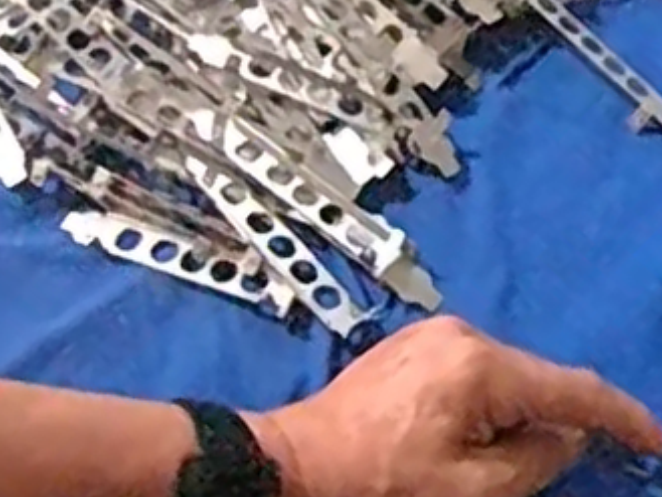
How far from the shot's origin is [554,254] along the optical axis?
0.555 m

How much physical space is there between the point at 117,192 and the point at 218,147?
0.053 metres

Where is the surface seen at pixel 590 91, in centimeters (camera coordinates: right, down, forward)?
(12.5, -7.6, 59.6)

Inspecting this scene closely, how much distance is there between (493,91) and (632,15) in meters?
0.087

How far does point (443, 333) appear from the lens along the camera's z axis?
0.450 metres

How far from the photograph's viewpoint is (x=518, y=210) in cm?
56.6

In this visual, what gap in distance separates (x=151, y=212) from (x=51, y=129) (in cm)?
6.6

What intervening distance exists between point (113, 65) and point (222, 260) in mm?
122

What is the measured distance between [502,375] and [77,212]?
23.0 centimetres

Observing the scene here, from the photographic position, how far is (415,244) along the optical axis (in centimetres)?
55.2

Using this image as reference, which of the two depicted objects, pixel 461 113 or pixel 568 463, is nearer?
pixel 568 463

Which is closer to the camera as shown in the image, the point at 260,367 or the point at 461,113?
the point at 260,367

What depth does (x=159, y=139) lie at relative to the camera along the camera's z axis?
1.825 feet

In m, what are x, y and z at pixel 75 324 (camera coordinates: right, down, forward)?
(-0.115, 0.034, 0.538)

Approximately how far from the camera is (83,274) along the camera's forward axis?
0.552 m

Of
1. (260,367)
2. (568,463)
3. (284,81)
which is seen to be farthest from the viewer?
(284,81)

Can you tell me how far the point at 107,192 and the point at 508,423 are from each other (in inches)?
8.93

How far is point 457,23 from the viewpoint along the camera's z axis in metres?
0.608

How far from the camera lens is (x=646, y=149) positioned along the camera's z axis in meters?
0.582

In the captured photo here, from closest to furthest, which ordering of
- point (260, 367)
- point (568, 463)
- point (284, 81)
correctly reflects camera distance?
point (568, 463), point (260, 367), point (284, 81)

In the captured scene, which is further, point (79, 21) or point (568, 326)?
point (79, 21)

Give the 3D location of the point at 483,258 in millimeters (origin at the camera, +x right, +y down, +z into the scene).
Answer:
(69, 4, 552)

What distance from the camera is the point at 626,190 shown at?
57.4 centimetres
